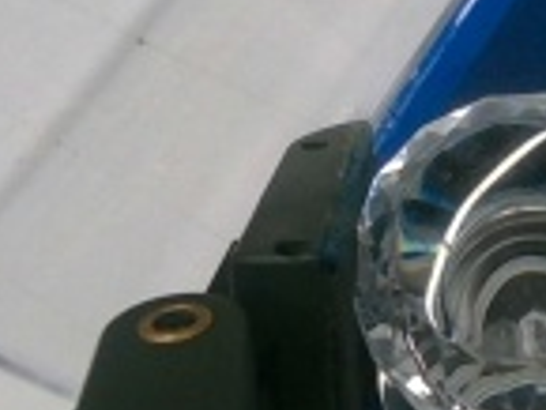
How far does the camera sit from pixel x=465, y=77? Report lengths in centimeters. 15.3
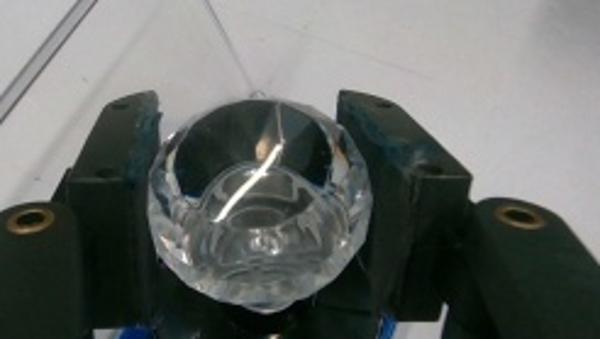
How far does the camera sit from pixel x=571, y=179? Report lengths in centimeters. 23.1
